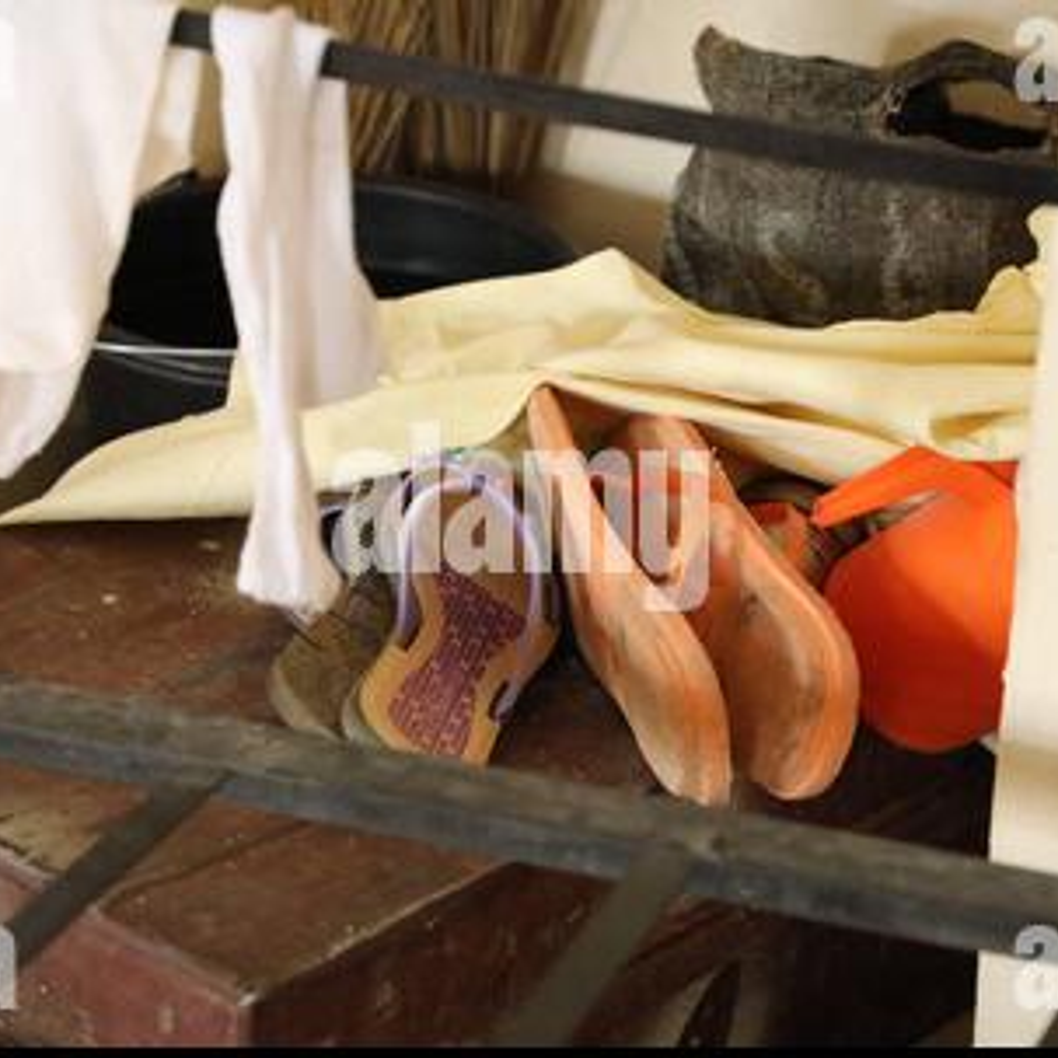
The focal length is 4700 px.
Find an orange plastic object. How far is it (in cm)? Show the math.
Position in the image: (930, 598)
Opposite edges: (927, 452), (934, 752)
Apparent span = sqrt((934 - 927)^2 + (752 - 452)^2) = 300 px
Real span ≈ 15.3 cm
Distance = focal length * real span / apparent span = 4700 * 15.3 / 300 = 239.7 cm
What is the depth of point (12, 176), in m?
1.951
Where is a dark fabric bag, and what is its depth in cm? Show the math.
Position in the image: (846, 214)
Opposite edges: (672, 228), (1056, 151)
Apparent span = sqrt((1056 - 672)^2 + (228 - 151)^2) = 392 px
Real span ≈ 22.8 cm
Distance = focal length * real span / apparent span = 4700 * 22.8 / 392 = 273.4 cm
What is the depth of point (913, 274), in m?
2.705
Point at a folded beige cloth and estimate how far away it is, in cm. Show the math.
Position in the image: (616, 368)
Opposite edges: (8, 515), (1035, 347)
Apparent span = sqrt((1035 - 8)^2 + (515 - 347)^2) = 1041 px
Real span ≈ 54.1 cm
Distance = focal length * real span / apparent span = 4700 * 54.1 / 1041 = 244.3 cm
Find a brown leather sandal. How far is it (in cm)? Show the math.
Position in the image: (633, 626)
Opposite edges: (532, 399), (717, 804)
Apparent span = sqrt((717 - 532)^2 + (804 - 399)^2) = 445 px
Real span ≈ 22.1 cm
Distance = focal length * real span / apparent span = 4700 * 22.1 / 445 = 233.4 cm
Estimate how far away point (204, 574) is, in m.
2.525
